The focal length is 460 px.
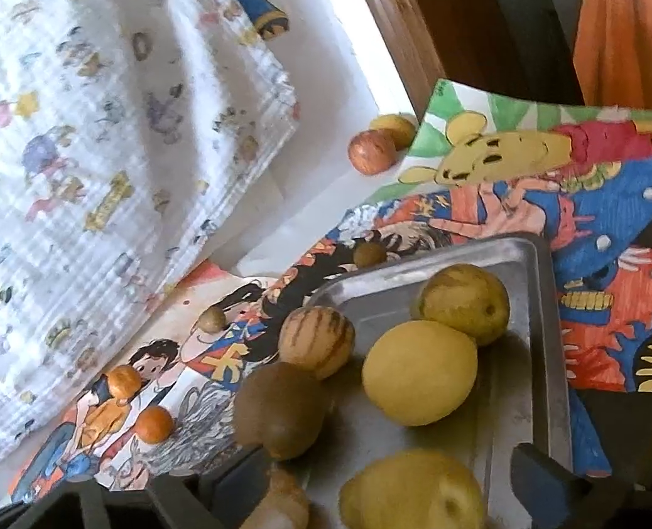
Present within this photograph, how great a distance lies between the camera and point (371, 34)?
2.079ft

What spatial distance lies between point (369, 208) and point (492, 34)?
410mm

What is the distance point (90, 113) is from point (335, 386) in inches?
14.88

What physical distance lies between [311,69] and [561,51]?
1.326ft

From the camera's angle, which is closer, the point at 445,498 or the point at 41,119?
the point at 445,498

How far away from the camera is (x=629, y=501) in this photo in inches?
2.53

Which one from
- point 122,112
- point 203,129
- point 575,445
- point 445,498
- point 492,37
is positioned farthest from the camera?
point 492,37

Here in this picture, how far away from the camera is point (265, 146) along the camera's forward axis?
0.58 meters

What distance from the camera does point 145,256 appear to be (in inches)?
19.59

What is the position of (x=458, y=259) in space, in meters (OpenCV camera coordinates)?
(0.102, -0.005, 0.356)

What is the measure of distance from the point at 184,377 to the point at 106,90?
1.021 feet

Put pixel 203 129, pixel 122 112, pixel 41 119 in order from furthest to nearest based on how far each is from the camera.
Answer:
1. pixel 203 129
2. pixel 122 112
3. pixel 41 119

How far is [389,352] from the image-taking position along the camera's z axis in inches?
9.59

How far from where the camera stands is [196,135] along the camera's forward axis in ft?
1.75

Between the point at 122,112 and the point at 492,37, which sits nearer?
the point at 122,112

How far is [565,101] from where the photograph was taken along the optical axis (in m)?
0.70

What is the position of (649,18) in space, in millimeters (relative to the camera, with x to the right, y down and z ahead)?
(448, -391, 502)

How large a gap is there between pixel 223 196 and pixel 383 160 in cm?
21.8

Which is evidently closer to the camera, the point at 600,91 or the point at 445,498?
the point at 445,498

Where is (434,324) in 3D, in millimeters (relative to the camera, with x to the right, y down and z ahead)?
(57, 31, 241)

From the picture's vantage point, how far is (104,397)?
0.47m

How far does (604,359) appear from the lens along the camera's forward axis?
0.22 meters

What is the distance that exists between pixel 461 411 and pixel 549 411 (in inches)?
2.14
